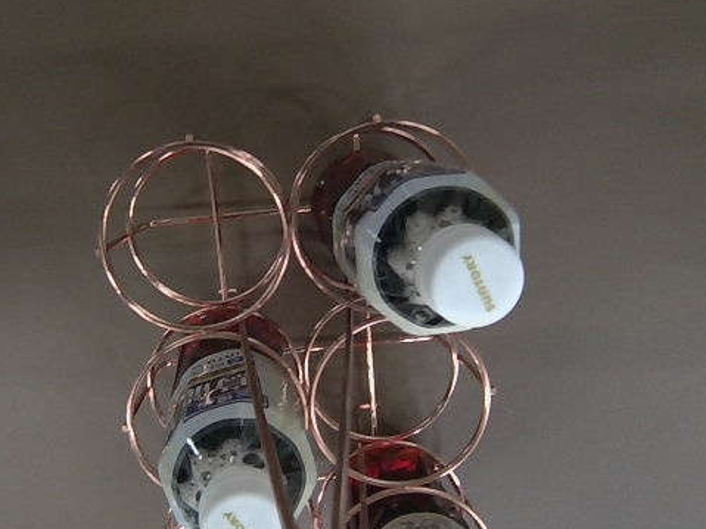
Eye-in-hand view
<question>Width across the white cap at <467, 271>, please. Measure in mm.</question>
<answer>about 38 millimeters</answer>
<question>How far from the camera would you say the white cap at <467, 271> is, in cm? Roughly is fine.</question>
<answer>about 24 centimeters</answer>
